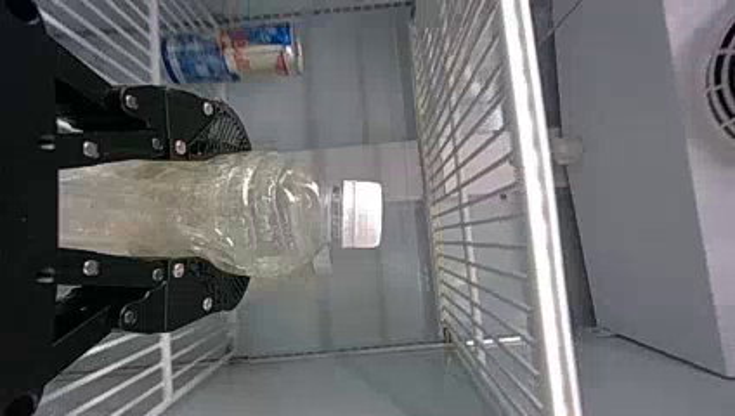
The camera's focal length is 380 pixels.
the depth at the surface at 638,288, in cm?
40.0
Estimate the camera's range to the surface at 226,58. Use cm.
37.3
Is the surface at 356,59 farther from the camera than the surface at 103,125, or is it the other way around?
surface at 356,59
